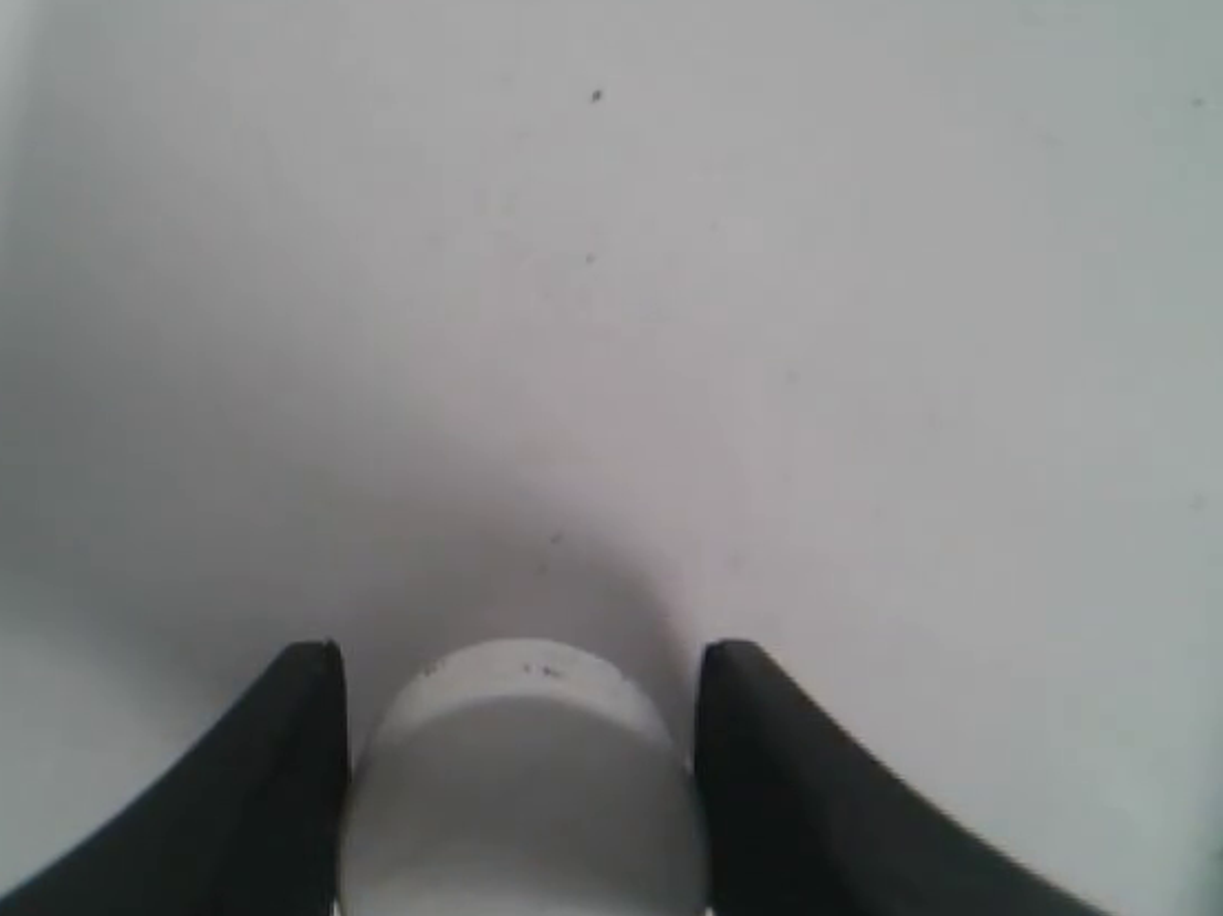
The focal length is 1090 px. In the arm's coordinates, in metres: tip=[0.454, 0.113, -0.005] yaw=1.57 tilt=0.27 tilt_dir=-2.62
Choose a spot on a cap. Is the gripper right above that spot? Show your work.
Cap: at (527, 830)
Spot straight below the gripper: (525, 736)
Offset right in the picture ≈ 0.002 m
Offset up in the picture ≈ -0.002 m
Picture right, in the arm's axes = (cos(yaw), sin(yaw)) = (cos(1.57), sin(1.57)) = (0.001, 1.000)
Picture up, in the arm's axes = (-sin(yaw), cos(yaw)) = (-1.000, 0.001)
Move = offset right · picture right + offset up · picture up = 0.002 · (0.001, 1.000) + (-0.002) · (-1.000, 0.001) = (0.002, 0.002) m
New position = tip + move = (0.454, 0.113) + (0.002, 0.002) = (0.456, 0.115) m
Length of the move = √(0.002² + 0.002²) = 0.003 m
Lined up (within 0.02 m)? 0.003 < 0.02, so yes
